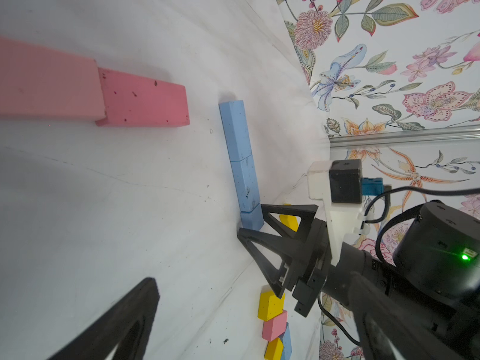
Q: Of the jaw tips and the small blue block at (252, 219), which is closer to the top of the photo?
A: The small blue block at (252, 219)
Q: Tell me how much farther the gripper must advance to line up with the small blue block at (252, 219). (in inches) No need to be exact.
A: 5 inches
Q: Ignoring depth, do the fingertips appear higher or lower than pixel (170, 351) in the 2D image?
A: Higher
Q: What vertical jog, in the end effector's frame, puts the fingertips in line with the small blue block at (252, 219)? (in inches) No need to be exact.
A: Down 3 inches
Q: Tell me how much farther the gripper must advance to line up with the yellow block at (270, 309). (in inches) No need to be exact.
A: 5 inches
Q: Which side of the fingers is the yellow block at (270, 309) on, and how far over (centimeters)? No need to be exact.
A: Right 2 centimeters
